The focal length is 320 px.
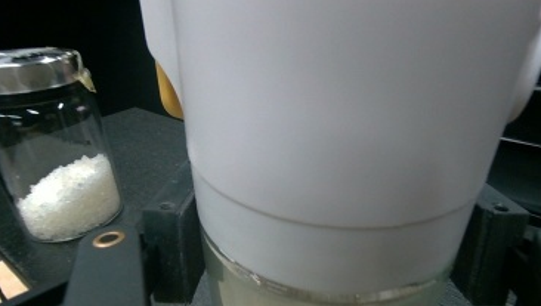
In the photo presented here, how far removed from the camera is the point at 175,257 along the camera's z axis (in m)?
0.071

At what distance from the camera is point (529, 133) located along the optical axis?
2.458 ft

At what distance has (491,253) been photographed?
0.224ft

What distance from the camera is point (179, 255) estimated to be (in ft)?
0.231

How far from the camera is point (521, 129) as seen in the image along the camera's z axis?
0.761m

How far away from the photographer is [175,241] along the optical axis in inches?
2.74

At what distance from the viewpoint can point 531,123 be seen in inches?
29.19
